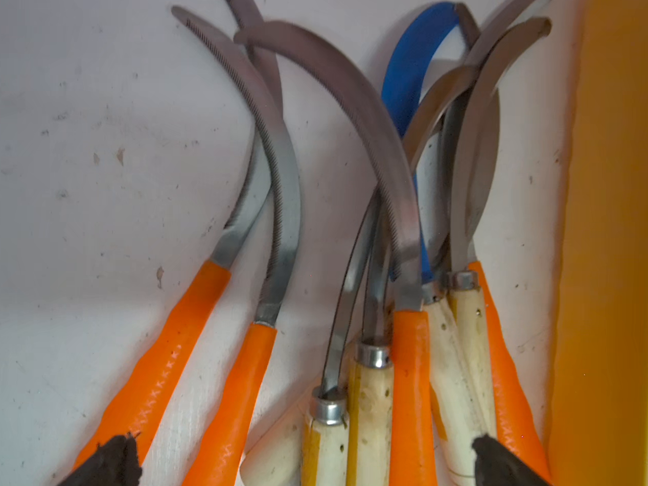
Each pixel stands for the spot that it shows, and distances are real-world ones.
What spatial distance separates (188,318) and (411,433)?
0.12 metres

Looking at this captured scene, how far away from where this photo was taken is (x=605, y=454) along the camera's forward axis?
0.17 metres

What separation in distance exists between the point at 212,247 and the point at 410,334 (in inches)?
4.35

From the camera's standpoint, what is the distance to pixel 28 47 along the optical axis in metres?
0.17

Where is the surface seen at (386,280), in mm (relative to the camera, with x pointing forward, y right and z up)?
(166, 29, -17)

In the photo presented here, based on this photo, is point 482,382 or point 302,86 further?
point 302,86

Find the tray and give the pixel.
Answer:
(607, 369)

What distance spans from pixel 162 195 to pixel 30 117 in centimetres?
7.6

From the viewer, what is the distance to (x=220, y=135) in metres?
0.19

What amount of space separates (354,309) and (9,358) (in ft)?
0.59

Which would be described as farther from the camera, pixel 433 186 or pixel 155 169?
pixel 433 186

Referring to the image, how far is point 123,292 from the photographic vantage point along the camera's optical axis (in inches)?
6.85

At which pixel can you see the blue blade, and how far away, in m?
[416, 56], 0.203 m

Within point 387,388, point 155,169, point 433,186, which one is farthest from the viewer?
point 433,186

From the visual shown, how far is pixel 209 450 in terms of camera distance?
0.540 ft

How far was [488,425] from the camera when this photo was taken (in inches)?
6.60

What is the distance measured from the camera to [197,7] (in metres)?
0.19

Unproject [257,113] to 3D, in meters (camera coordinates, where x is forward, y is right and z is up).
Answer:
(0.189, -0.037, 0.066)

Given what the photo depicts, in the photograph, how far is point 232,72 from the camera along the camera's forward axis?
0.19 meters
